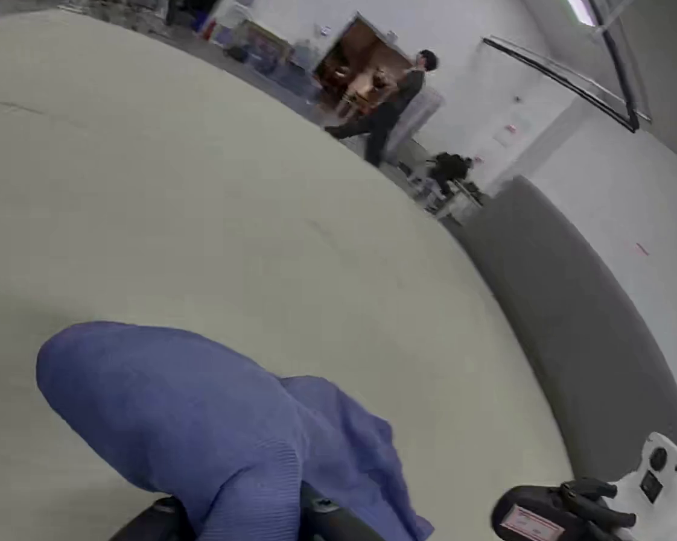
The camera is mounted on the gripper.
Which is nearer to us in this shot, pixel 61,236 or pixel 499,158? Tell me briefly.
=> That's pixel 61,236.
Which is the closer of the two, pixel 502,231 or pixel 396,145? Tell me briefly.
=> Pixel 502,231 is nearer the lens.
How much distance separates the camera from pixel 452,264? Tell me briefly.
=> Somewhere near 1.19 m.
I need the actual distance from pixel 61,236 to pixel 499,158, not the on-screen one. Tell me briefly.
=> Approximately 8.62 m.
